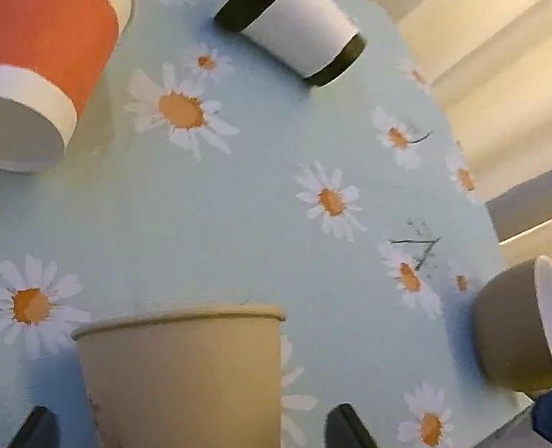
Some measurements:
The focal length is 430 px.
Relative to the camera, is the surface at (200, 218) nearer than the surface at (517, 227)?
A: No
B: Yes
Answer: B
whether the surface at (268, 335) is farther from the viewer than the surface at (296, 110)
A: No
B: Yes
Answer: A
Let me know the depth of the surface at (310, 433).
A: 63 in
B: 31 in
C: 15 in
D: 7 in
Answer: D
Distance from camera: which is greater, the surface at (238, 85) or the surface at (146, 127)?
A: the surface at (146, 127)
B: the surface at (238, 85)
Answer: B
